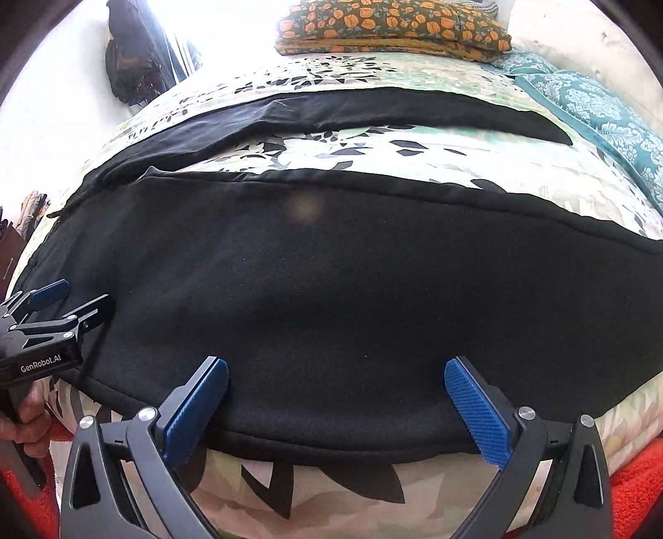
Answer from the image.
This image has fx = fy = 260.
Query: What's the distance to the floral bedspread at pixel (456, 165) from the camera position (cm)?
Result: 18.5 cm
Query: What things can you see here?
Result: There is a black garment on a leaf-patterned bedspread, some patterned pillows, a dark bag-like item in the background, and gripper jaws with blue pads.
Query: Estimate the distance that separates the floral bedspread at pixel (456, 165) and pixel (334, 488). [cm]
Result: 23.7 cm
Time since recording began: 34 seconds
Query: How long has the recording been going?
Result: The recording has been going for 34 seconds.
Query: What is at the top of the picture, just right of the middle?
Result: Pillows with an orange and green pattern
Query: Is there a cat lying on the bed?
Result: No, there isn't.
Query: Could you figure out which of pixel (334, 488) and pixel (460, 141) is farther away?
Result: Pixel (460, 141)
